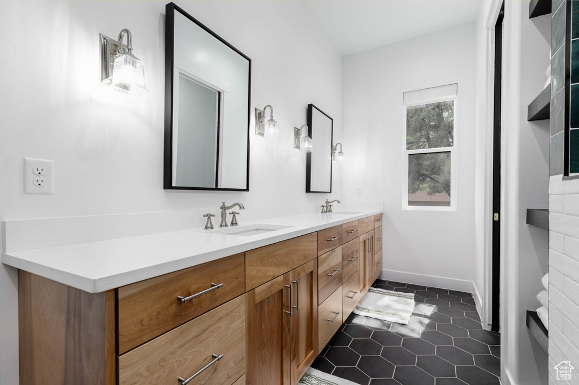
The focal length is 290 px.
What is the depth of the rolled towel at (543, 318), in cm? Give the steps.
Endpoints: (536, 309), (548, 330)
True size ≈ 9.2 cm
Size in the image = sqrt((548 - 536)^2 + (330 - 309)^2) = 24 px
Depth = focal length * true size / size in the image = 290 * 9.2 / 24 = 111.2 cm
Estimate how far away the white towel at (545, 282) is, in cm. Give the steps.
Endpoints: (546, 273), (546, 289)
True size ≈ 6.5 cm
Size in the image = 289 - 273 = 16 px
Depth = focal length * true size / size in the image = 290 * 6.5 / 16 = 117.8 cm
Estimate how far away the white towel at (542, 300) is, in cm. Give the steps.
Endpoints: (546, 289), (546, 309)
True size ≈ 8.2 cm
Size in the image = 309 - 289 = 20 px
Depth = focal length * true size / size in the image = 290 * 8.2 / 20 = 118.9 cm
